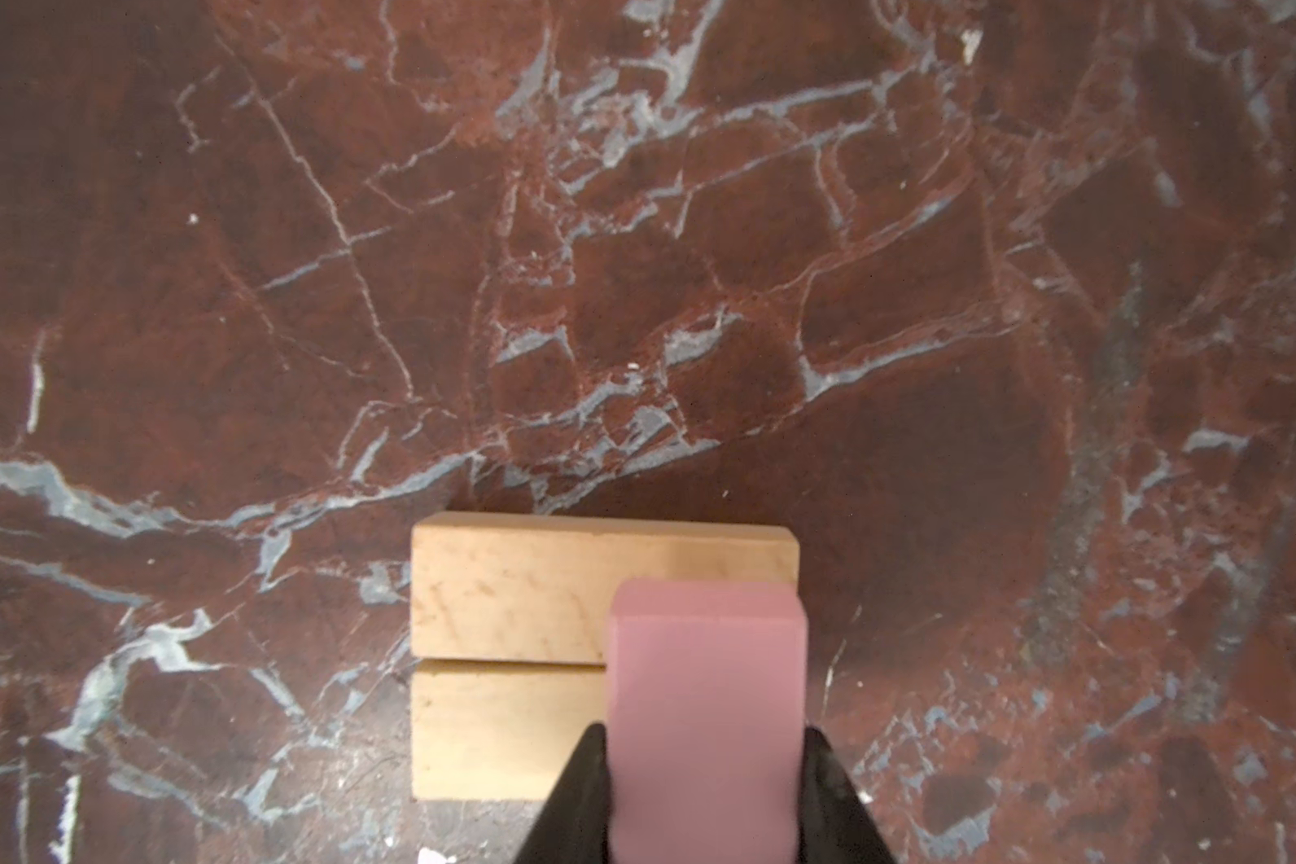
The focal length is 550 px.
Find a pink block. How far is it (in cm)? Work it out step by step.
Location: (708, 644)
Endpoints: (607, 750), (801, 750)
Size in the image = 801 - 607 = 194 px
Actual size ~ 2.9 cm
Depth = focal length * actual size / size in the image = 550 * 2.9 / 194 = 8.2 cm
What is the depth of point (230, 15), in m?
0.112
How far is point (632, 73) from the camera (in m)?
0.116
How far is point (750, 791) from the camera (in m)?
0.083
